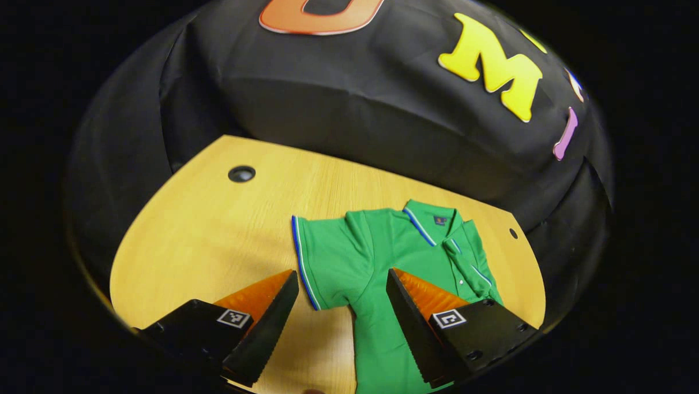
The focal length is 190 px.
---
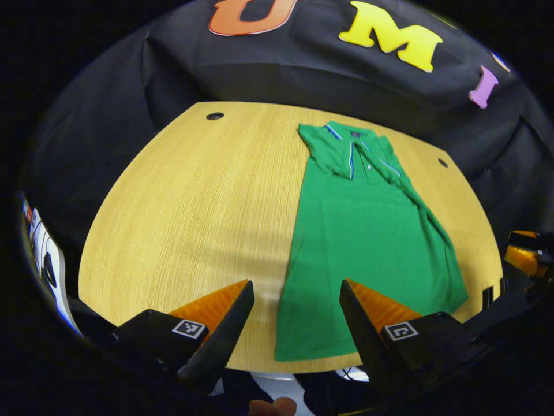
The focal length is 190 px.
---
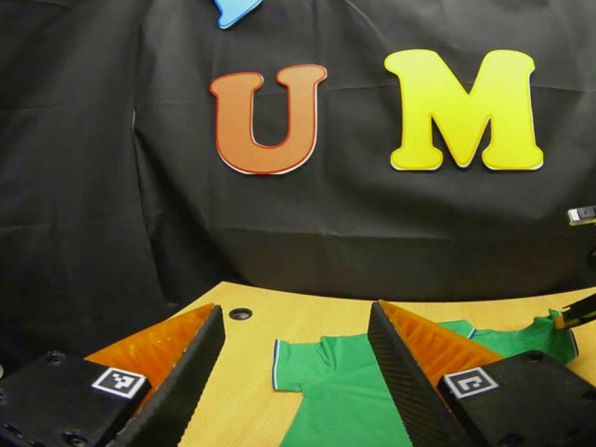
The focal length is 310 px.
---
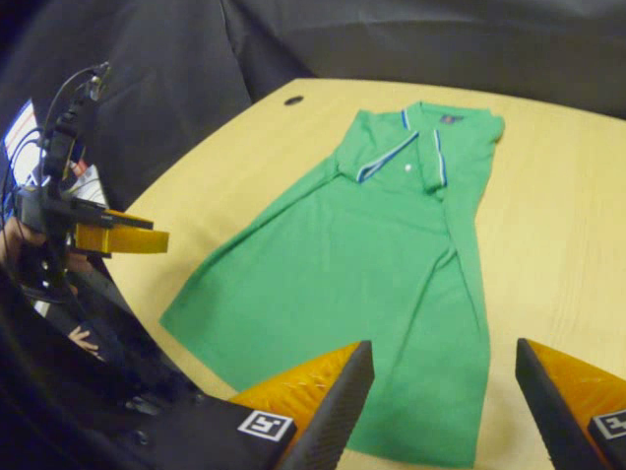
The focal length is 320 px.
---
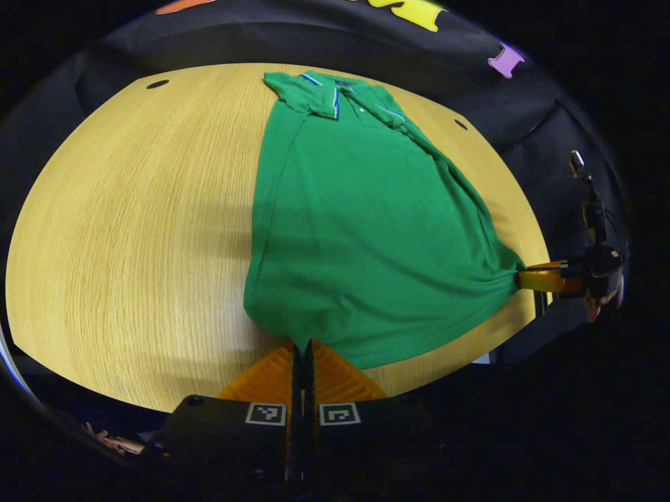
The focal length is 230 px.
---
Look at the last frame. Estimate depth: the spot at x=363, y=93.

13.2 inches

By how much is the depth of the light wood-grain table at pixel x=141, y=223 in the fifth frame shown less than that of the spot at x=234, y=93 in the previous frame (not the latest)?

28.5 inches

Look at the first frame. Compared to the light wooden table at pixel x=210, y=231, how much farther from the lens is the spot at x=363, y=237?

3.2 inches

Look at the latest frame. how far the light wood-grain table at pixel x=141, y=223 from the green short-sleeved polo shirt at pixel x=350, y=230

7.5 inches

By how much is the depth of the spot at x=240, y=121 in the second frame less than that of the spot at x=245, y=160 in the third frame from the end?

10.6 inches

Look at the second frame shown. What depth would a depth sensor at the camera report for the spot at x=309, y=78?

18.0 inches

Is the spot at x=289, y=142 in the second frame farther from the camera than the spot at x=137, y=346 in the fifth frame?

yes

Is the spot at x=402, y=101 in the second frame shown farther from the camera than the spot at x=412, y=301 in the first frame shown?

yes

